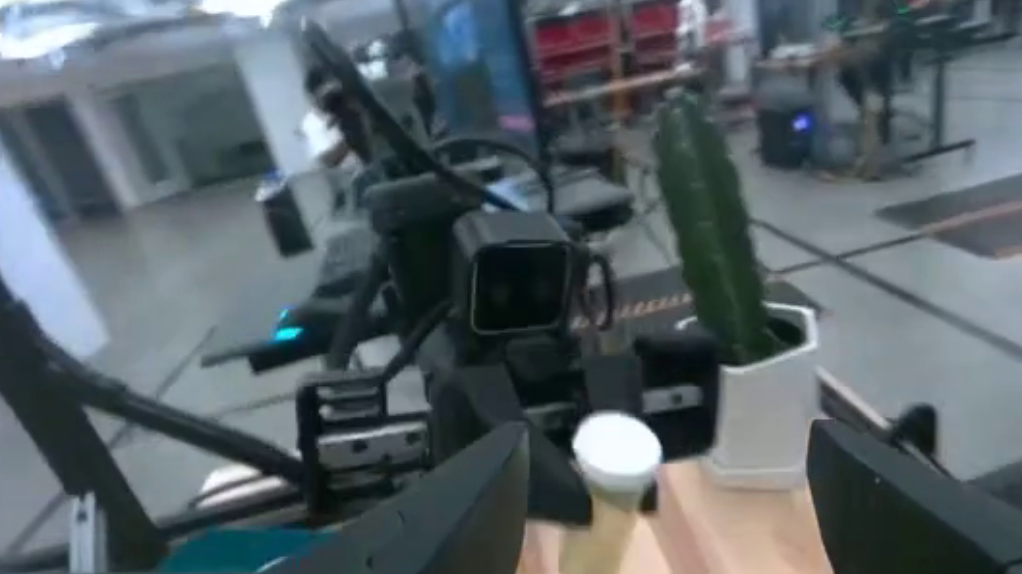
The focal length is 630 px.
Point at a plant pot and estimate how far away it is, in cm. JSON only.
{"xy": [767, 391], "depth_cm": 54.2}
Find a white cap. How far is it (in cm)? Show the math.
Position in the image: (617, 447)
Edge pixels: (572, 451), (661, 451)
Apparent size = 661 - 572 = 89 px
Physical size ≈ 2.7 cm
Distance = focal length · physical size / apparent size = 630 · 2.7 / 89 = 19.1 cm
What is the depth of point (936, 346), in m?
2.430
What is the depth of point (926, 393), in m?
2.166
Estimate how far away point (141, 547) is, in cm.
61.7
